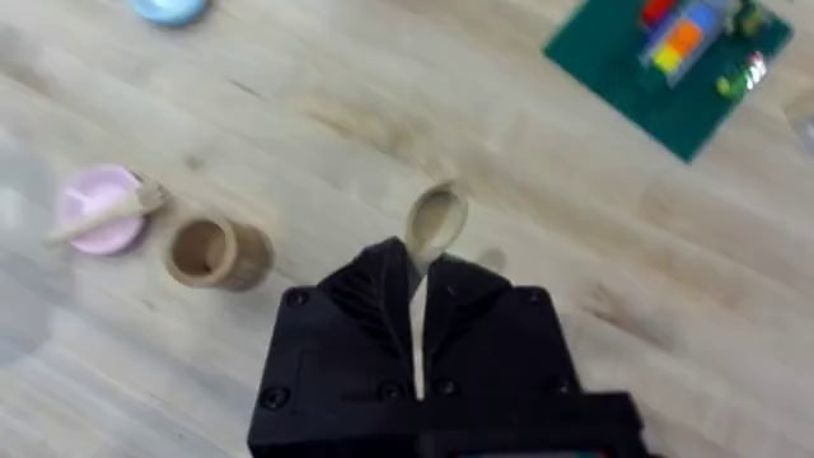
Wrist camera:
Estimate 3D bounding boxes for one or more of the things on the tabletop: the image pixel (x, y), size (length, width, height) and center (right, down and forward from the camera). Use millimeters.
1. brown wooden cup: [210, 251], [66, 54, 59], [-148, 21, 384] mm

